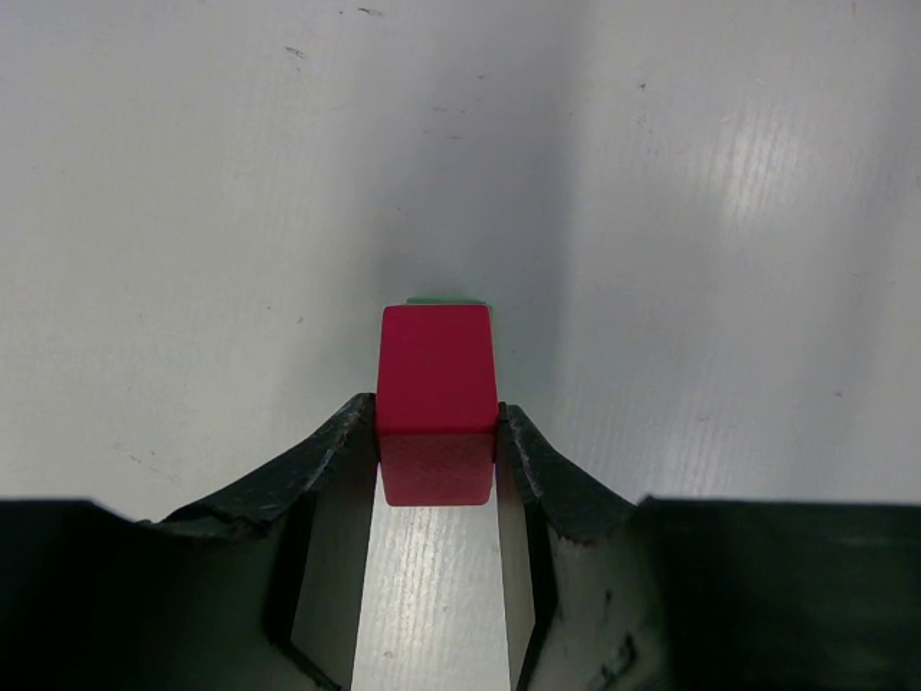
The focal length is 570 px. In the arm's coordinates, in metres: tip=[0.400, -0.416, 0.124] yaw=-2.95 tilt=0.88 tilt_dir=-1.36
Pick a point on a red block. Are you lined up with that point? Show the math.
Red block: pixel (436, 406)
Spot straight below the gripper: (437, 413)
Offset right in the image ≈ 0.001 m
Offset up in the image ≈ 0.003 m
Image right, in the arm's axes = (cos(yaw), sin(yaw)) = (cos(-2.95), sin(-2.95)) = (-0.982, -0.190)
Image up, in the arm's axes = (-sin(yaw), cos(yaw)) = (0.190, -0.982)
Move = offset right · image right + offset up · image up = 0.001 · (-0.982, -0.190) + 0.003 · (0.190, -0.982) = (0.000, -0.003) m
New position = tip + move = (0.400, -0.416) + (0.000, -0.003) = (0.400, -0.419) m
Distance to move = √(0.000² + (-0.003)²) = 0.003 m
Lined up (within 0.02 m)? 0.003 < 0.02, so yes
